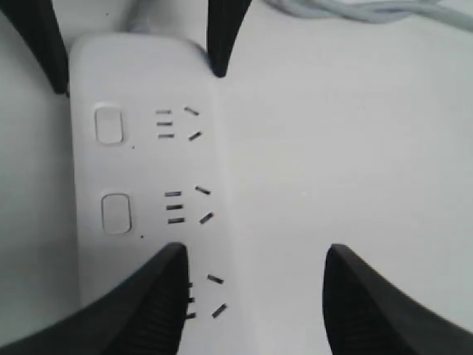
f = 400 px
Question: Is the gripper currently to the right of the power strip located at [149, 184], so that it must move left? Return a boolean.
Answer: true

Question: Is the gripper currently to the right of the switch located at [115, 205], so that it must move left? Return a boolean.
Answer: true

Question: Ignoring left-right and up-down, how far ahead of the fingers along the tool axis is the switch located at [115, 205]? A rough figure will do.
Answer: about 0.06 m

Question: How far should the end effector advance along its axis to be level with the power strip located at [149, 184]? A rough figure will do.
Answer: about 0.07 m

